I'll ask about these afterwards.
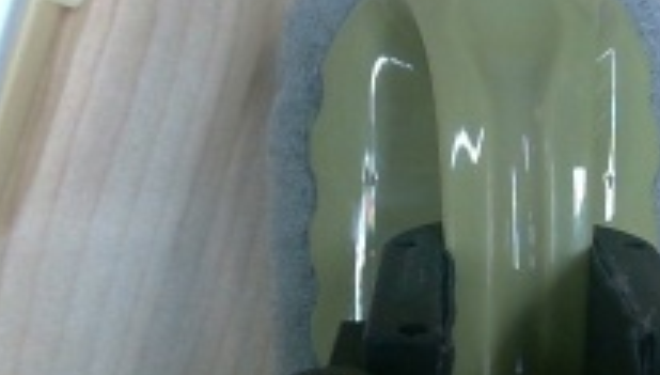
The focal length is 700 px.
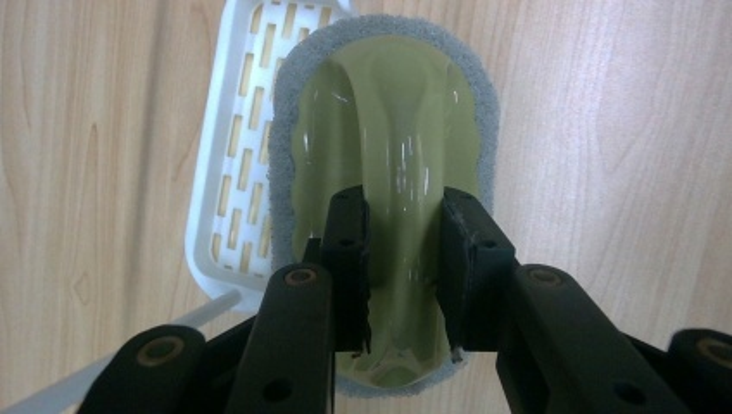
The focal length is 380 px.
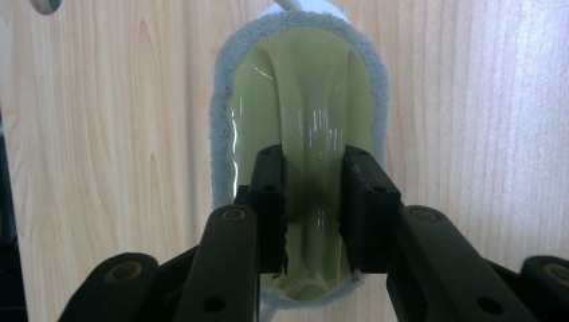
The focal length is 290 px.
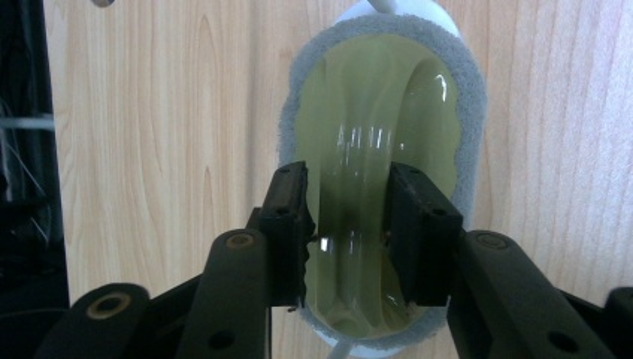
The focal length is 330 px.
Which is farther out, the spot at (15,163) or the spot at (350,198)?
spot at (15,163)
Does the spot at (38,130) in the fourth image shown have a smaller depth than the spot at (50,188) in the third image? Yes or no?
No
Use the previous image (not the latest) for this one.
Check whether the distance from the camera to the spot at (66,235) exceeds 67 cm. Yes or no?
No
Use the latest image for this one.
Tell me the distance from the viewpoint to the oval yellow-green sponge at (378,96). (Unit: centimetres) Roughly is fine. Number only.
10
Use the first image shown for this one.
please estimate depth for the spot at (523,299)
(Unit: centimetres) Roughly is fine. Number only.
9
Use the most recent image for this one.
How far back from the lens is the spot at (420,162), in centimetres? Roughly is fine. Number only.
11
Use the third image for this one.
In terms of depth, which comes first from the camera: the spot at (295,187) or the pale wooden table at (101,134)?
spot at (295,187)
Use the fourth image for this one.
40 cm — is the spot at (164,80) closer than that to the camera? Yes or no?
Yes
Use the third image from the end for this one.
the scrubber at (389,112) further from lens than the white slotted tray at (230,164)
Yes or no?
No
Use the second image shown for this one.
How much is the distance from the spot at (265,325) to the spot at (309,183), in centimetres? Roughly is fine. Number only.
6
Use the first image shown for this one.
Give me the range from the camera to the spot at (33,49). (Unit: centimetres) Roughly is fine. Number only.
17
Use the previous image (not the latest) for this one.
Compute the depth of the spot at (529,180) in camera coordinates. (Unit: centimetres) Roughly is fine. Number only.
14
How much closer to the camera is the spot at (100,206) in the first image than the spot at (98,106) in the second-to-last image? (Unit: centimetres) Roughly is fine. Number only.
7
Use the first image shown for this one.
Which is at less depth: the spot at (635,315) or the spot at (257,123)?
spot at (635,315)
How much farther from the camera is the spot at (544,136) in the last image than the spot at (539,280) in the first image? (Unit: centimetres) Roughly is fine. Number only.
5
